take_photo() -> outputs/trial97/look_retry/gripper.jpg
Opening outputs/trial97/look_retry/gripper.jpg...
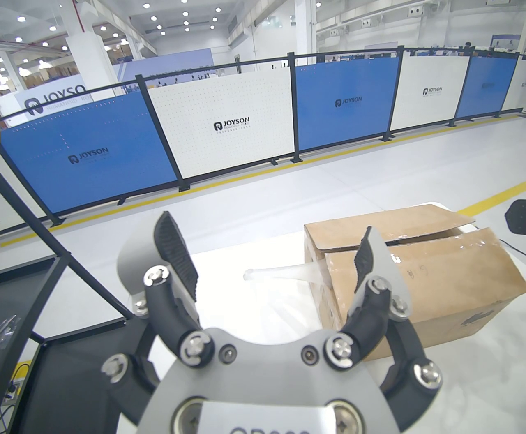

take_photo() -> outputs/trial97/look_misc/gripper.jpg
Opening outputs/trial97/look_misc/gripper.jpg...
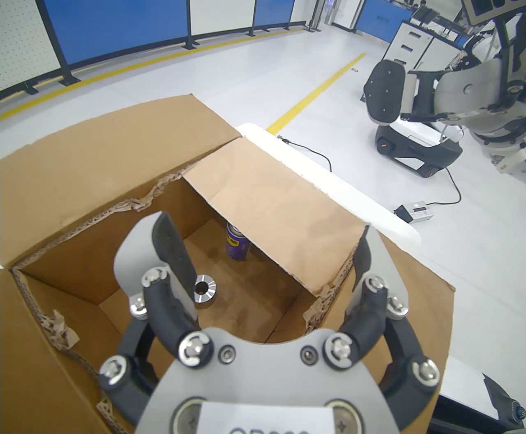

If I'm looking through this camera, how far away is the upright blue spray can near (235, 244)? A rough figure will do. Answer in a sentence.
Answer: It's about 0.3m away.
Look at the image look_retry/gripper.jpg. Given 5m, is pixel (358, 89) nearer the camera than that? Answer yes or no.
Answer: Yes.
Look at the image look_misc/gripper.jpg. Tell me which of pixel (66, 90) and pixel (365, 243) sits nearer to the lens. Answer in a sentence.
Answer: Pretty sure it's pixel (365, 243).
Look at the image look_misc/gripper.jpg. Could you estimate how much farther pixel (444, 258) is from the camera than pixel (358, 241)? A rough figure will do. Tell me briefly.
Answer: Estimated 1.0m.
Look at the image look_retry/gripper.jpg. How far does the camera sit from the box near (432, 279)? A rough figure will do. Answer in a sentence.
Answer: The camera is 0.3m from the box near (432, 279).
